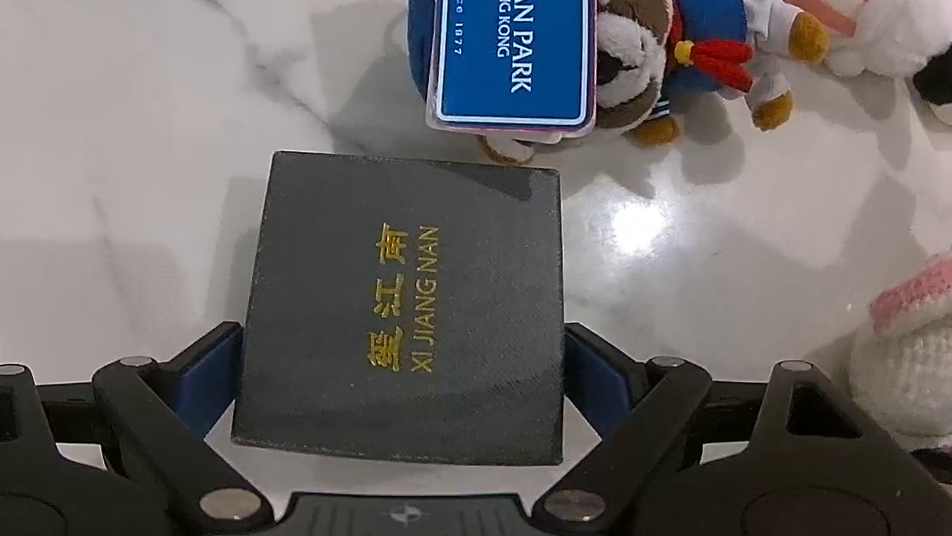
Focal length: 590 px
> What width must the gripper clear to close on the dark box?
Around 2.8 inches
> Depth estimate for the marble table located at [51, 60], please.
Around 8.0 inches
